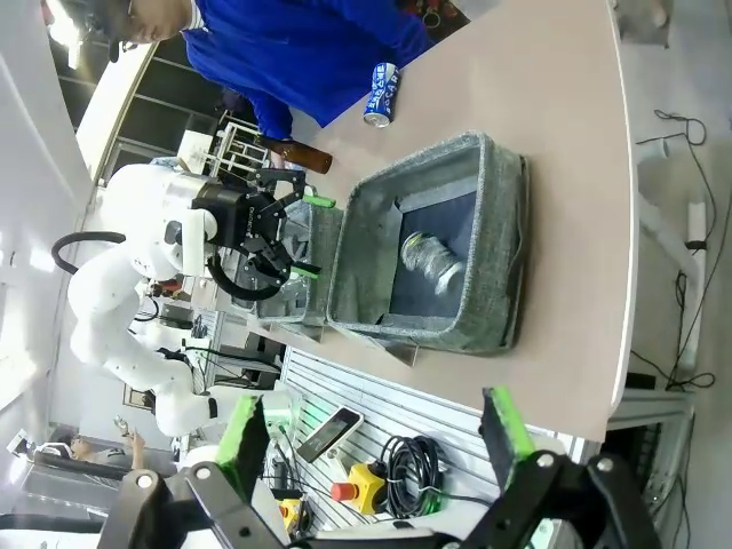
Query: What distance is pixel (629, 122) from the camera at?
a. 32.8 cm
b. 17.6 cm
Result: a.
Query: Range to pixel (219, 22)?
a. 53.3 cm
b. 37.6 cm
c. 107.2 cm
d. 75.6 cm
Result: d.
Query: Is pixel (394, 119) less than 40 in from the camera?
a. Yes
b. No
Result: a.
